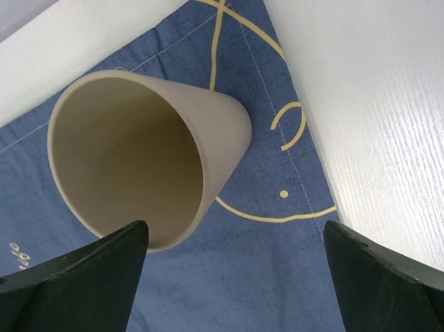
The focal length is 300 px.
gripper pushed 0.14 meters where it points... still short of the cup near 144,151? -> no
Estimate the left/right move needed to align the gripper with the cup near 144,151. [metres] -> For the cup near 144,151: 0.061 meters to the left.
